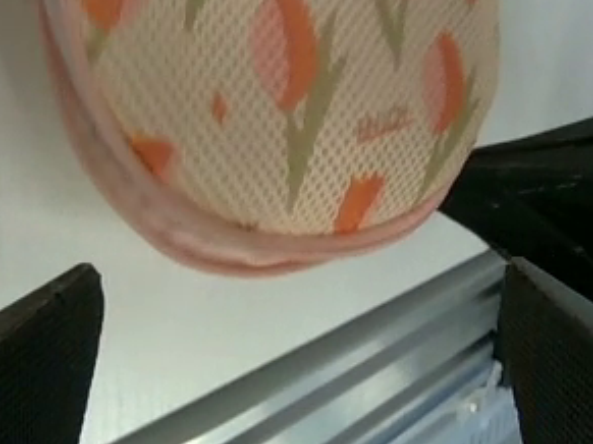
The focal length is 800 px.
The distance between the camera and the spot at (190, 184) comes out to 18 cm.
From the viewpoint of this photo, the spot at (255, 37) is 18 cm away.
The spot at (206, 27) has a depth from the camera of 17 cm.
The segment joining the spot at (363, 104) and the spot at (111, 225) has a length of 8 cm.
The distance of the spot at (589, 430) from the spot at (202, 408) is about 19 cm.
The segment joining the spot at (190, 184) and the spot at (255, 37) has a length of 4 cm.
In terms of distance to the camera, between the spot at (111, 225) and the spot at (589, 430) the larger belongs to the spot at (111, 225).
